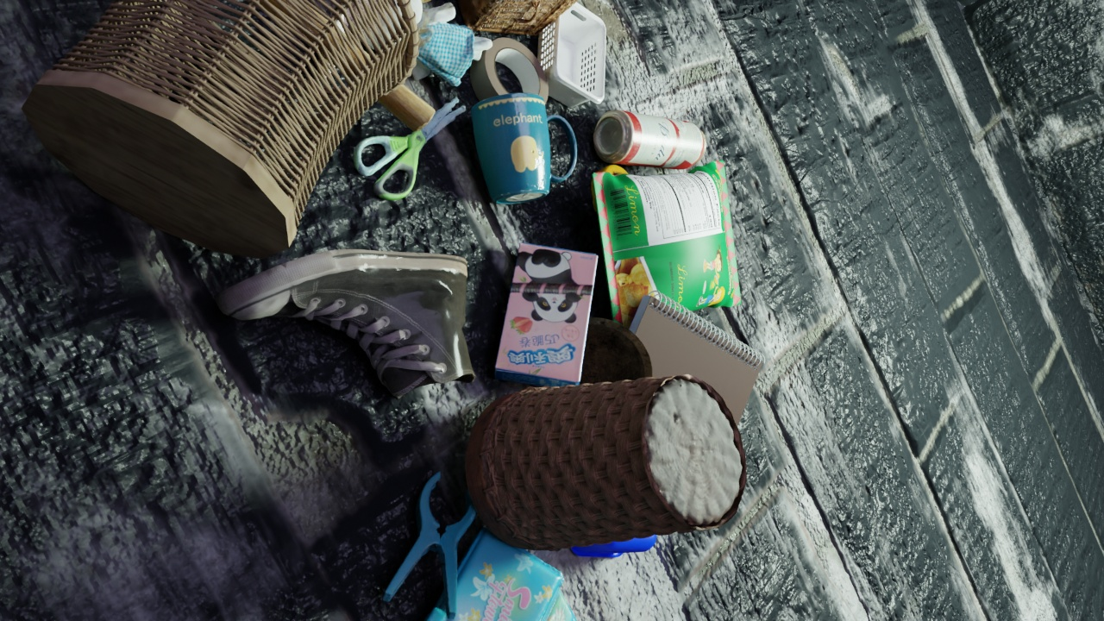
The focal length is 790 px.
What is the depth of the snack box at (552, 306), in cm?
83.4
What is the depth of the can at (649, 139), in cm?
104.5
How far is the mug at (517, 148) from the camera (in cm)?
86.6
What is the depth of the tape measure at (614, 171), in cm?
100.0
